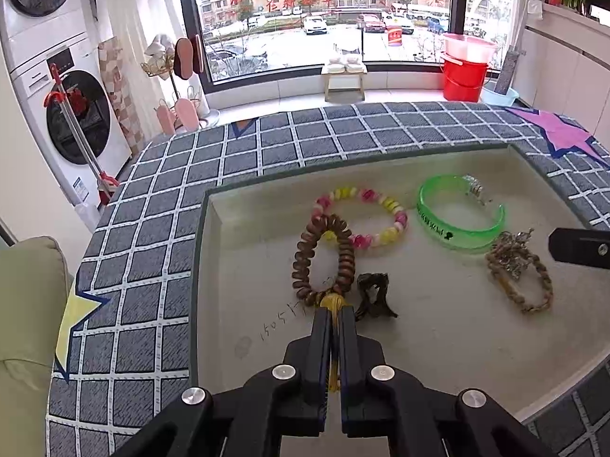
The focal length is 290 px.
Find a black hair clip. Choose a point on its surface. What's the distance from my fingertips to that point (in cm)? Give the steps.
Where the fingertips would meet: at (336, 316), depth ≈ 13.1 cm
Black hair clip: at (374, 296), depth ≈ 17.0 cm
Ahead = object depth - fingertip depth = 17.0 - 13.1 = 3.9 cm
Right of the fingertips ≈ 2.3 cm
Down from the fingertips ≈ -0.2 cm
Distance = √(ahead² + right² + down²) = √(3.9² + 2.3² + (-0.2)²) = 4.5 cm
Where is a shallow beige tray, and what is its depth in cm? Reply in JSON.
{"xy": [452, 342], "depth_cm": 15.5}
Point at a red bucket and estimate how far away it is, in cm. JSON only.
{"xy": [467, 75], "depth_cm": 146.7}
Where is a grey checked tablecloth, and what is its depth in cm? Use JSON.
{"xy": [145, 296], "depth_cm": 18.6}
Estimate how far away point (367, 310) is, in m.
0.166
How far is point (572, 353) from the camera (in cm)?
13.8
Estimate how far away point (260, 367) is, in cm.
15.1
